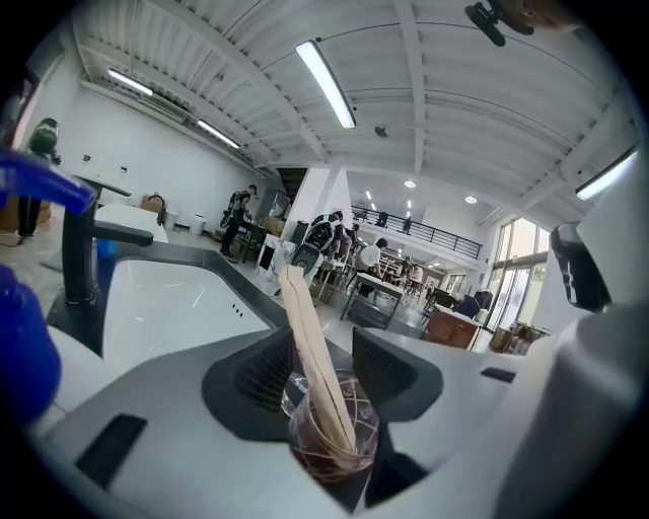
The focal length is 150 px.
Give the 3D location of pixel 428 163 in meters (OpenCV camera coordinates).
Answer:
(1.738, -1.553, 2.038)

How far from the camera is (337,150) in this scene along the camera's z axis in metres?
2.760

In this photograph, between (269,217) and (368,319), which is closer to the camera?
(368,319)

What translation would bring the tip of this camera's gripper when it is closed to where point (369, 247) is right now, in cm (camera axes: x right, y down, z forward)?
(87.9, -22.3, 281.6)

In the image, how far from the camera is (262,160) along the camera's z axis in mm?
3872

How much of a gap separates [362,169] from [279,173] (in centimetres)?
268.5

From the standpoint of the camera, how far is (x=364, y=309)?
229.2cm

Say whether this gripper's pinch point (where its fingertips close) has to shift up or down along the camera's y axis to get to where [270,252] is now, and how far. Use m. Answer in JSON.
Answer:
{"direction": "up", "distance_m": 0.117}

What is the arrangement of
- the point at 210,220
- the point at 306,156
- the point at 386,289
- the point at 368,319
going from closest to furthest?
the point at 386,289 < the point at 368,319 < the point at 306,156 < the point at 210,220

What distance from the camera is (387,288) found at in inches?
76.00

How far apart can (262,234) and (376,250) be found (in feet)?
7.916

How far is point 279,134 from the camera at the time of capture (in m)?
2.458

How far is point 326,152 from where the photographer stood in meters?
2.898

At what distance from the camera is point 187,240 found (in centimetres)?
274.5

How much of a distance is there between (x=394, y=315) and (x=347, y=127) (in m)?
2.917

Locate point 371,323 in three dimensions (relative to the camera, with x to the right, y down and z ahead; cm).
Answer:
(73.0, 104.4, 219.8)

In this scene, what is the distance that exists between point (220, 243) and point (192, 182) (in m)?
1.863

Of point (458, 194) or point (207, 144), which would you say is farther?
point (207, 144)

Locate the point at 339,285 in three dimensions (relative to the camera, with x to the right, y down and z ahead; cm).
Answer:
(28.8, 56.1, 292.2)

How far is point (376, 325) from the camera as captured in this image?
2166 mm

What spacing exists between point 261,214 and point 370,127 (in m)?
3.371

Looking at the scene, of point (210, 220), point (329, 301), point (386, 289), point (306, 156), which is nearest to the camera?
point (386, 289)

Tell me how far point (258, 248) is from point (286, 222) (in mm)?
944

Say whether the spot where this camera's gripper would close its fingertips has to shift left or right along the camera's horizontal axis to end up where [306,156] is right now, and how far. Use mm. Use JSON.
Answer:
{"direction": "left", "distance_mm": 419}

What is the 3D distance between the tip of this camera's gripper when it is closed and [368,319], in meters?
2.416

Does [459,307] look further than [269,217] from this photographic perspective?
No

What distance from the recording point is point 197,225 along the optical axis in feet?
11.279
